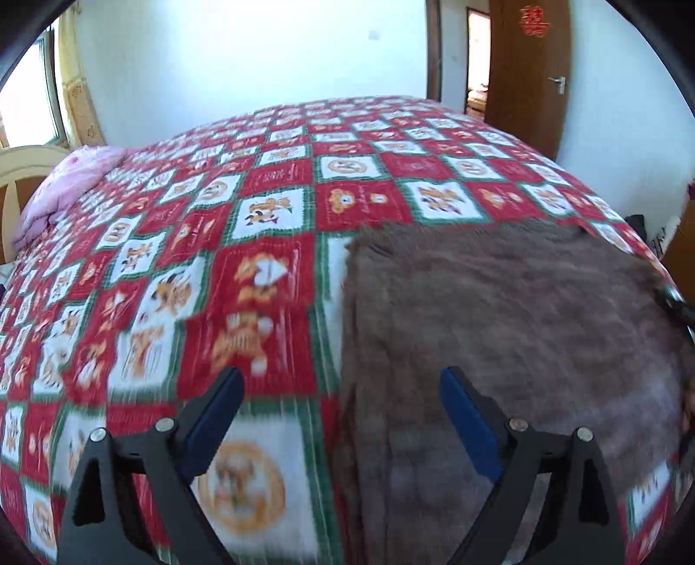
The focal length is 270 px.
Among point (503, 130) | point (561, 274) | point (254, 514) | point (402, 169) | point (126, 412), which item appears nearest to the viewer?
point (254, 514)

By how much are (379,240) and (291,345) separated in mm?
113

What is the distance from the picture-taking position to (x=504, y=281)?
18.0cm

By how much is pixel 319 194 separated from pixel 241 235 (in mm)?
98

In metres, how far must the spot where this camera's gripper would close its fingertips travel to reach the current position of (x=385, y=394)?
0.030

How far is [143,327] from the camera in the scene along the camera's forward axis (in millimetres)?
183

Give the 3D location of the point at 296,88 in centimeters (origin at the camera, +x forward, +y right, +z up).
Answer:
(146.9, -31.1, 150.7)

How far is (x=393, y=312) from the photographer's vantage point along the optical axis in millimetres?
168

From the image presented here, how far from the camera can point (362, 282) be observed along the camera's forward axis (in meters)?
0.186

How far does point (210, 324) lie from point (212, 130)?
891mm

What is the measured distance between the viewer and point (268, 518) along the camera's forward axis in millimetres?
94

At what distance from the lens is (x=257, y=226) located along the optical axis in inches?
9.85

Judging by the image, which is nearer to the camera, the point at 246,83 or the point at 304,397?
the point at 304,397

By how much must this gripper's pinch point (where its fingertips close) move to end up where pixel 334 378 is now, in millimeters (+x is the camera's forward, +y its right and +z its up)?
(17, -3, -12)

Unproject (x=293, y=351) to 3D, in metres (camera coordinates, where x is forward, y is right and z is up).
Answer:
(0.160, -0.028, -0.034)

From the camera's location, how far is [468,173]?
0.320 meters

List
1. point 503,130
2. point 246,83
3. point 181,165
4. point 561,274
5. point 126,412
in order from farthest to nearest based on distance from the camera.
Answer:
1. point 503,130
2. point 246,83
3. point 181,165
4. point 561,274
5. point 126,412

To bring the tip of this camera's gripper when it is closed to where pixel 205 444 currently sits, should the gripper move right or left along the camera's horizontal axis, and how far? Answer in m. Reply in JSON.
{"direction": "left", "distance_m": 0.041}

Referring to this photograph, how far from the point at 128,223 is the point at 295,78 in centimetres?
180.5

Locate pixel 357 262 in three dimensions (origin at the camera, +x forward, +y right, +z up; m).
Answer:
(0.201, 0.014, 0.026)

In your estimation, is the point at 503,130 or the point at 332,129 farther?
the point at 503,130

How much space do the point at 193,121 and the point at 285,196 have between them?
1.968m

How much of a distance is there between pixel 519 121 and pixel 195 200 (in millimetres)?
2536

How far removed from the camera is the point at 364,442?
0.118m

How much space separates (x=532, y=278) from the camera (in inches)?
7.08

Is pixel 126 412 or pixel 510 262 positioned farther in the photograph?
pixel 510 262

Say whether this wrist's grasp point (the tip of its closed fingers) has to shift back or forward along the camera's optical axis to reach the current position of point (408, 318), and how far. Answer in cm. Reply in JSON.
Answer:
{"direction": "forward", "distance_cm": 3.4}
